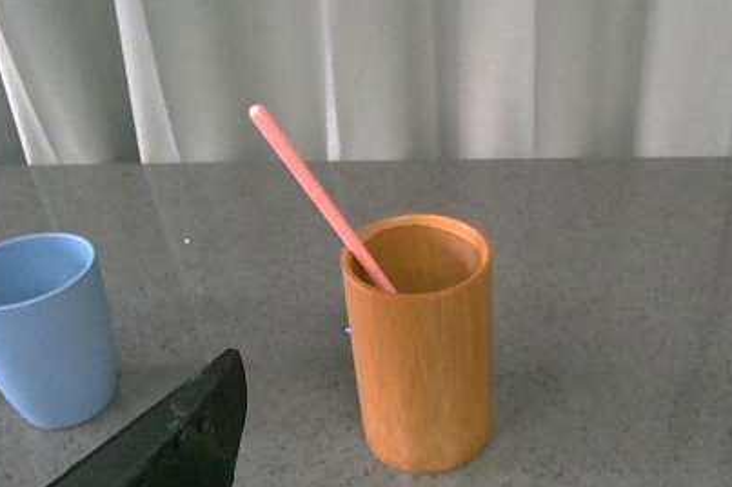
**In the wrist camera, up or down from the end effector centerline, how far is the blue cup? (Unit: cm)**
down 22.0 cm

